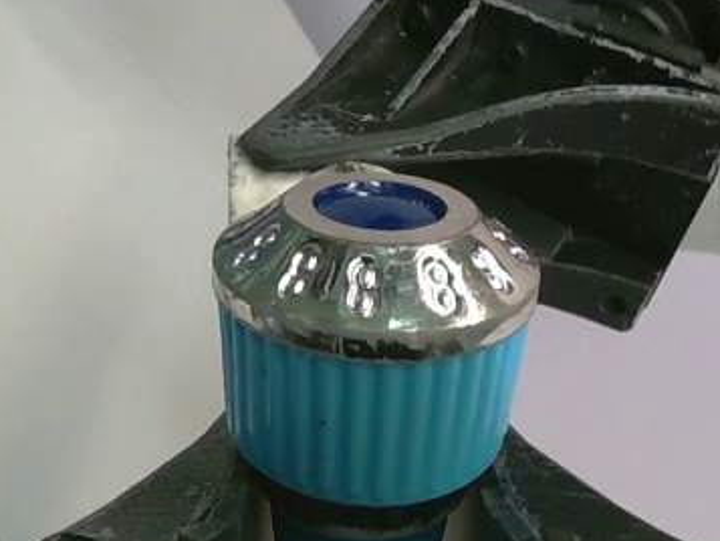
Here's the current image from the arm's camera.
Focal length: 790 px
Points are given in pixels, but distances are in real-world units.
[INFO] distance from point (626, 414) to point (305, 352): 87cm
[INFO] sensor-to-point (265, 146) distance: 19cm
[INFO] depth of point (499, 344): 8cm
